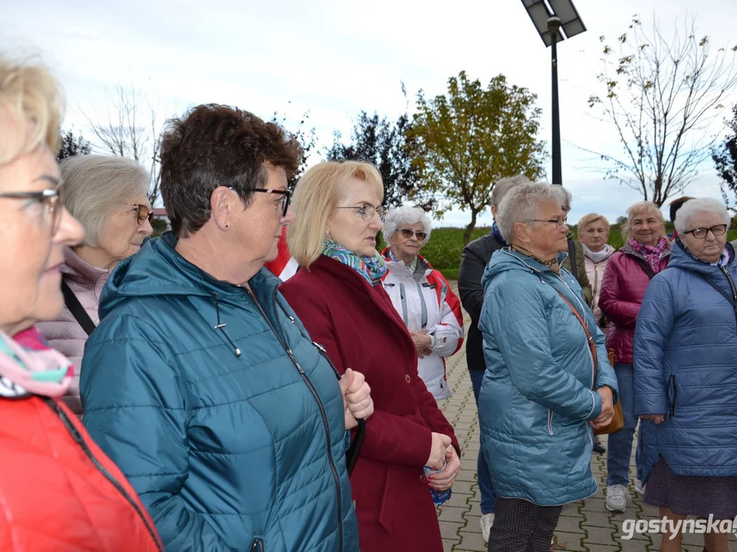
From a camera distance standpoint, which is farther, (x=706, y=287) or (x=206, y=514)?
(x=706, y=287)

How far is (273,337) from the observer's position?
1.72 m

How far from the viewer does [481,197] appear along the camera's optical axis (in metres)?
23.1

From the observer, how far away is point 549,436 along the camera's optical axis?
10.2 ft

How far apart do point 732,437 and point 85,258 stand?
11.8 feet

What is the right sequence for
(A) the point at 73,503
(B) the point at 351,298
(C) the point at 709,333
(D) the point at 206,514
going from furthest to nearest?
1. (C) the point at 709,333
2. (B) the point at 351,298
3. (D) the point at 206,514
4. (A) the point at 73,503

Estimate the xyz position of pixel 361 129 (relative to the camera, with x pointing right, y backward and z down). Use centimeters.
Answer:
(-27, -2453, -585)

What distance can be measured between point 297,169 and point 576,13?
835cm

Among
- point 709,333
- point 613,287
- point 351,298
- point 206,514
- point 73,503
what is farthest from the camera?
point 613,287

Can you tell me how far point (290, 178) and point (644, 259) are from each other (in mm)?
3772

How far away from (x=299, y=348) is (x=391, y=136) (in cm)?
2369

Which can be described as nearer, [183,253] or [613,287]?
[183,253]

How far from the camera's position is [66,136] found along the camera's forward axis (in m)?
21.3

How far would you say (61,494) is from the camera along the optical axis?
0.91 meters

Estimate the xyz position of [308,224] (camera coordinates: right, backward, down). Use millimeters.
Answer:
(-255, -2592, -219)

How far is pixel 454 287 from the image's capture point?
772 inches

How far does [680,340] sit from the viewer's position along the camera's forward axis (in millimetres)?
3702

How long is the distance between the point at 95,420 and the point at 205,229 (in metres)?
0.61

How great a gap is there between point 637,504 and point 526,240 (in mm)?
2802

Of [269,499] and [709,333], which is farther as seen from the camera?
[709,333]

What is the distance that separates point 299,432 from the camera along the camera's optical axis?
1.61 meters

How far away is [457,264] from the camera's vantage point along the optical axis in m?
25.0

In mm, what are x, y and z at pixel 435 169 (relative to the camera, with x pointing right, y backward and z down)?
(2517, -23064, -4020)
